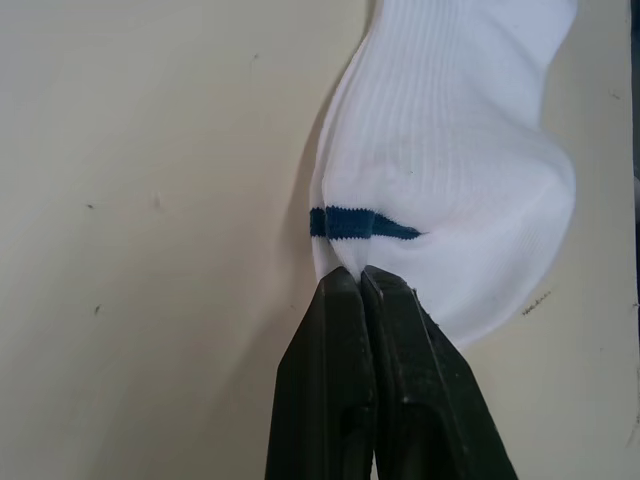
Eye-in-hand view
**How far away from the viewer does the spot at pixel 512,174 sit? Measure in inches. Leave out the unit.**
5.0

**Between the spot at pixel 556,188 and the spot at pixel 230,256, which is at greater depth?**
spot at pixel 556,188

**Distance from the spot at pixel 512,174 to the spot at pixel 375,316? Measure in inches. Leave out the unit.**
3.4

**What's the length of the vector from the spot at pixel 219,380 to the spot at pixel 477,238? Measure in inches. Leave out the unit.**
3.3

**Report the depth value at the spot at pixel 333,227. Measure in inches. Leave out the unit.**
4.0

**Give me the range from the camera to the spot at pixel 477,238. Measure in inches. Leave out the unit.**
4.7

